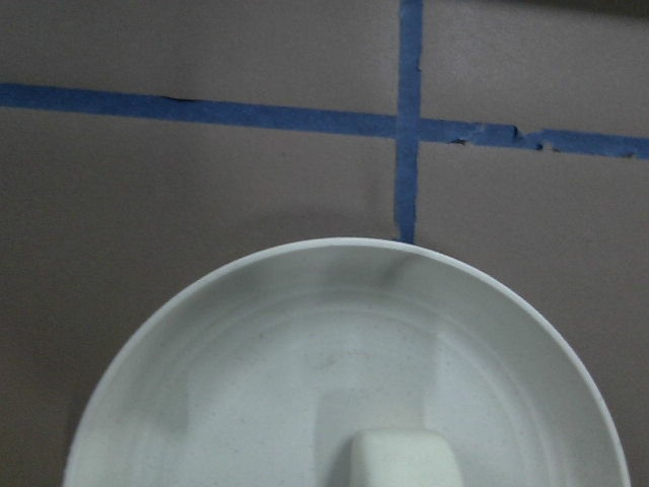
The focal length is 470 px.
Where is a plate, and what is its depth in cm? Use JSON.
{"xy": [255, 386], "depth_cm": 18.6}
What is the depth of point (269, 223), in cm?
19.6
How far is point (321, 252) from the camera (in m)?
0.174
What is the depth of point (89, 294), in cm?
18.9
